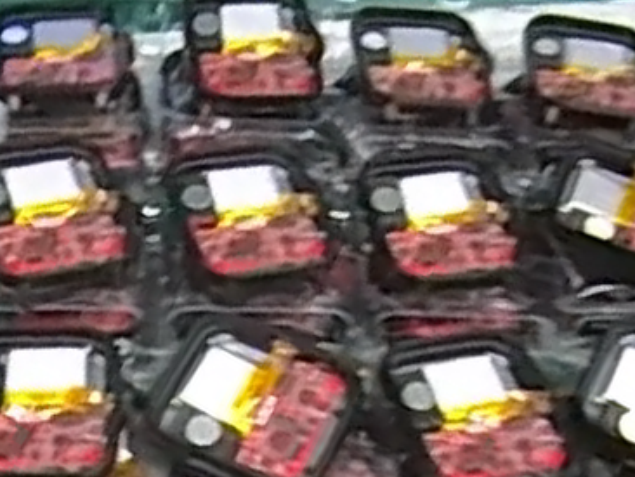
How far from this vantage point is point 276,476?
0.854 feet

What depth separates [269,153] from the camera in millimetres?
315

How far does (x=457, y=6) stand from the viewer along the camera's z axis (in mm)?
365

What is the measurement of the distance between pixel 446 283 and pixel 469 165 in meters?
0.04

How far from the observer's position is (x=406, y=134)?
326 mm

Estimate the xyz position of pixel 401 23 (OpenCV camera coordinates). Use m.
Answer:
(0.024, -0.063, 0.356)

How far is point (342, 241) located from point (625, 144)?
89 millimetres

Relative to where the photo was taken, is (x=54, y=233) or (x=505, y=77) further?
(x=505, y=77)

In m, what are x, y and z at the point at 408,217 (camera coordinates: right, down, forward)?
(0.023, -0.005, 0.308)

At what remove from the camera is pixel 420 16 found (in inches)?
14.11

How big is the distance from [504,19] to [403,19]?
3.0 cm

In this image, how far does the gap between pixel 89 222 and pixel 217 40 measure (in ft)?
0.25

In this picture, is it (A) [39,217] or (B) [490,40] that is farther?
(B) [490,40]

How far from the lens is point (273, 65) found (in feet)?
1.10

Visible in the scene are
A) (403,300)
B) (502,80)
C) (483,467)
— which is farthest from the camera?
(502,80)

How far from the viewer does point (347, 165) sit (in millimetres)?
316

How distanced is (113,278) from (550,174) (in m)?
0.12

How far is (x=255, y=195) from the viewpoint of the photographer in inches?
12.01

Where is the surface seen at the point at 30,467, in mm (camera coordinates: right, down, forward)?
(-61, 48, 248)

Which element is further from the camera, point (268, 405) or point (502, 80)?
point (502, 80)

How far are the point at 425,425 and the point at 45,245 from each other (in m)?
0.10

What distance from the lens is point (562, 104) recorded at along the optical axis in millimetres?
340

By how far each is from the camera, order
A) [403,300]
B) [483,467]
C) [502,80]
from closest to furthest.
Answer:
[483,467] → [403,300] → [502,80]
